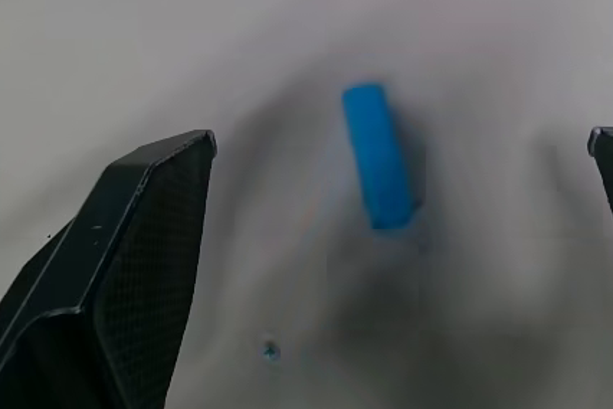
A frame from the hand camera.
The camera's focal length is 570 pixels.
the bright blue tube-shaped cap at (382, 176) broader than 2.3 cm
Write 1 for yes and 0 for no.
0
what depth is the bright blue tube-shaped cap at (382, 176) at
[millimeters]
The bright blue tube-shaped cap at (382, 176) sits about 127 mm away.
